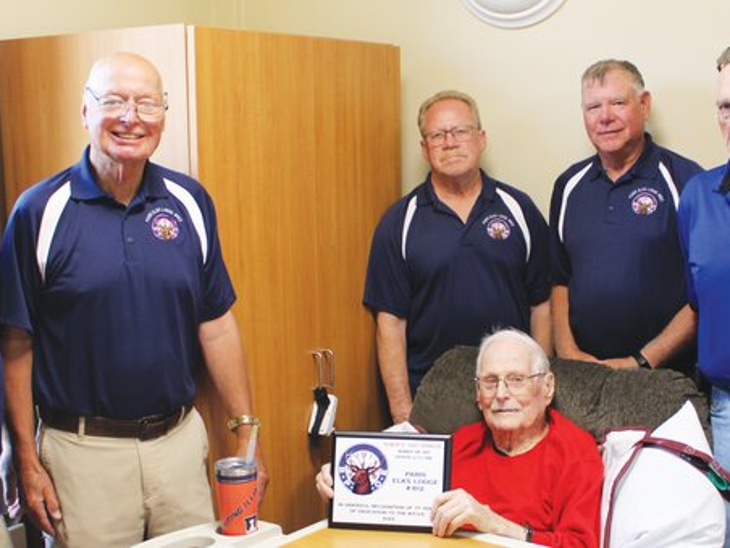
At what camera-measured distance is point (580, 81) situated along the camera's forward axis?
11.2 feet

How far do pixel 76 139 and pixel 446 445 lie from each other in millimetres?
1410

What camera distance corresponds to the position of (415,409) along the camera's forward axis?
2.82 m

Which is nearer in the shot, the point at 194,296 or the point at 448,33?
the point at 194,296

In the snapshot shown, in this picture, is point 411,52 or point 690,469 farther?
point 411,52

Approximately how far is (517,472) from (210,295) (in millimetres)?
866

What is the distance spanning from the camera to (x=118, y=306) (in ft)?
8.18

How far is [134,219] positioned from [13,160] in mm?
765

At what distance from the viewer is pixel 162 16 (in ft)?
12.5

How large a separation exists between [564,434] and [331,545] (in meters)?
0.65

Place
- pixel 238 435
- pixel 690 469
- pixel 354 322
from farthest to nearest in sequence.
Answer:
1. pixel 354 322
2. pixel 238 435
3. pixel 690 469

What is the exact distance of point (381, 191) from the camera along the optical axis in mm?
3444

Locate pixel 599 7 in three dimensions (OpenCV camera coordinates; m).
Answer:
(0.74, -0.84, 3.37)

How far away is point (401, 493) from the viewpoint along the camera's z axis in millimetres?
2212

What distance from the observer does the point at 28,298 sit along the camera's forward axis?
2.50m

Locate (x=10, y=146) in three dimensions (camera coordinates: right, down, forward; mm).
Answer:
(-1012, -365, 3130)

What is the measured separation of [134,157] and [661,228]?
4.71 ft

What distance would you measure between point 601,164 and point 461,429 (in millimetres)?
974

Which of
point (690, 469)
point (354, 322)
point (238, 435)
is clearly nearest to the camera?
point (690, 469)

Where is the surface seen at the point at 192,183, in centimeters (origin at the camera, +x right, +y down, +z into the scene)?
(-43, -22, 270)

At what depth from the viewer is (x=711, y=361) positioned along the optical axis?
2.57 metres

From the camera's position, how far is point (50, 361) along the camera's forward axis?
2.54 meters
